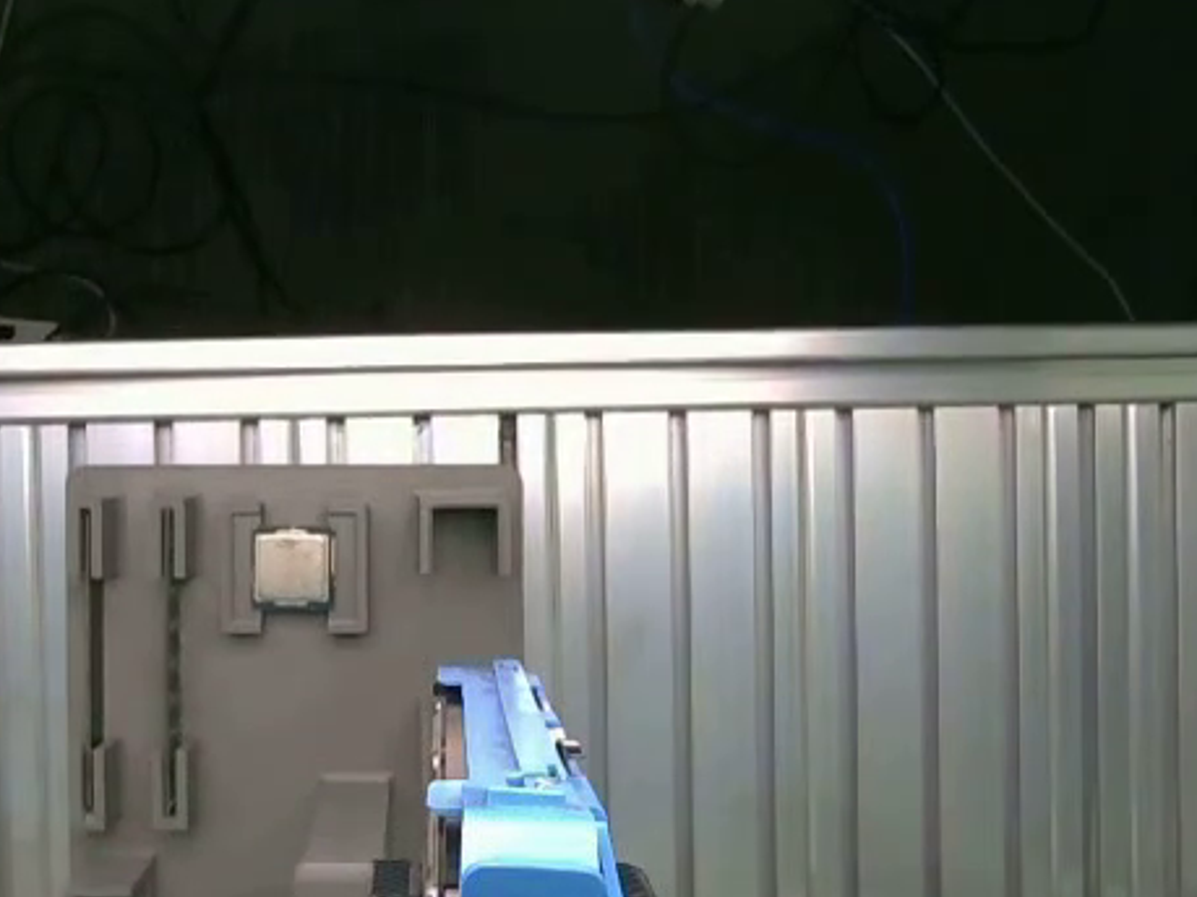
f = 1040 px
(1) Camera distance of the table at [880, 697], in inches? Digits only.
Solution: 19.1
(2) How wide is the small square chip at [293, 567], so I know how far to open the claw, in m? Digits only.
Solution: 0.034
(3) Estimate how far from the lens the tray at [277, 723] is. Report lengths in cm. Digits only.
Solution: 46.7
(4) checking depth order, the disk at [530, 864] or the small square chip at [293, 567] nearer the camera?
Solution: disk
